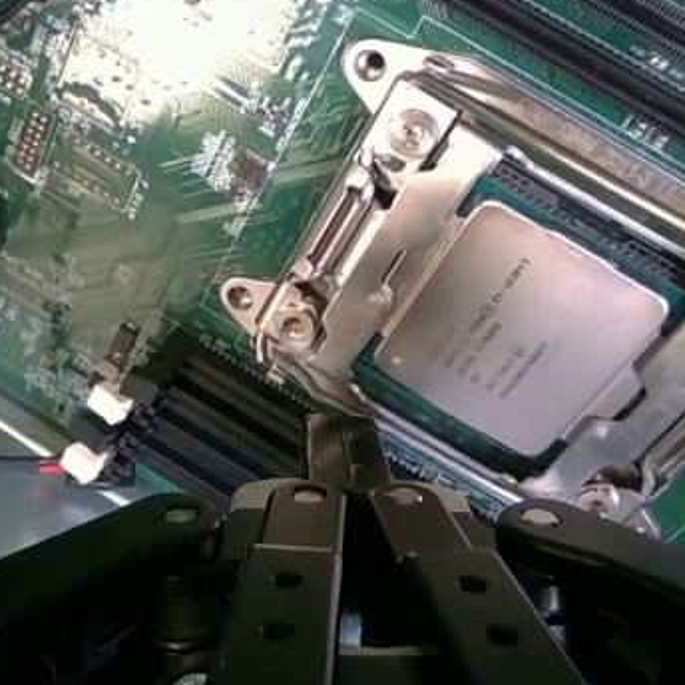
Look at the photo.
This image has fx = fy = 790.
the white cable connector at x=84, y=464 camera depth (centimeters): 17.5
